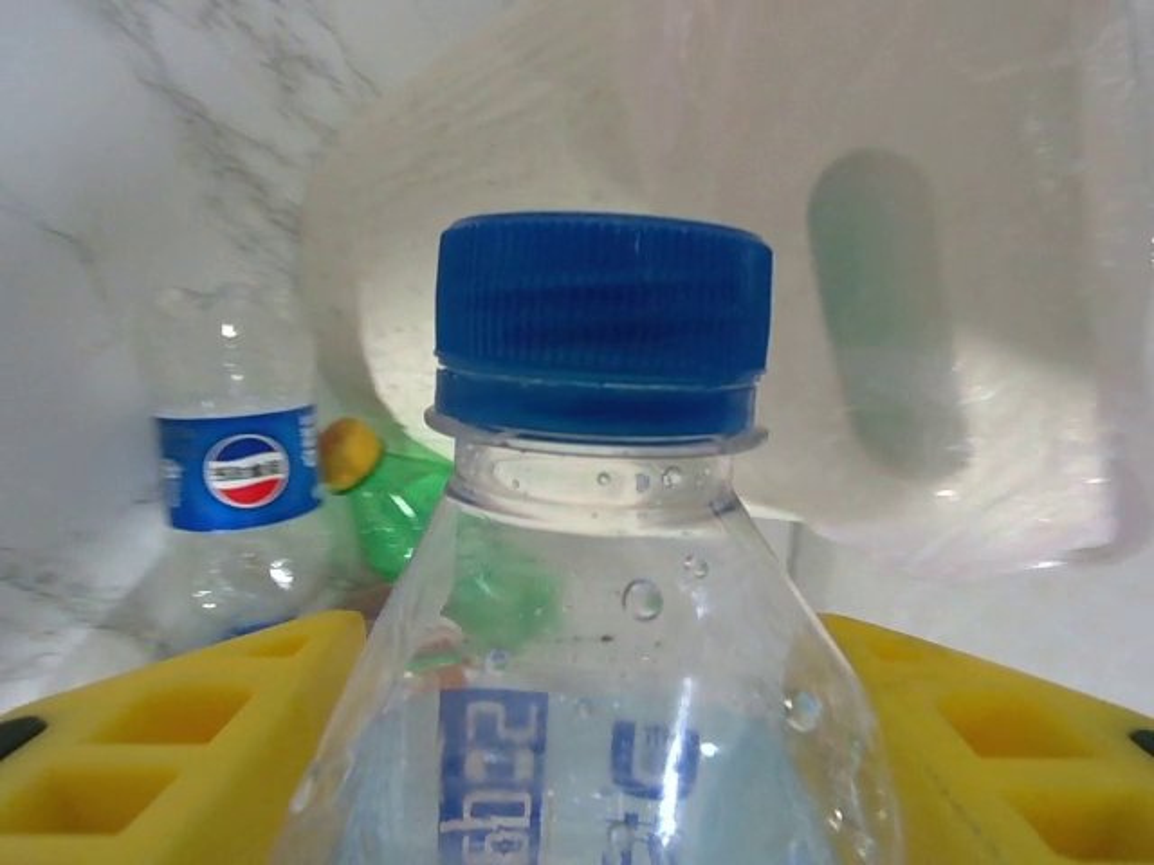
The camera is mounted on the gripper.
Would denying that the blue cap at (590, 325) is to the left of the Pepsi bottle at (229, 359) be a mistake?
No.
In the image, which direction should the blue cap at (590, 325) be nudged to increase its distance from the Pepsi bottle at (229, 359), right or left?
Right.
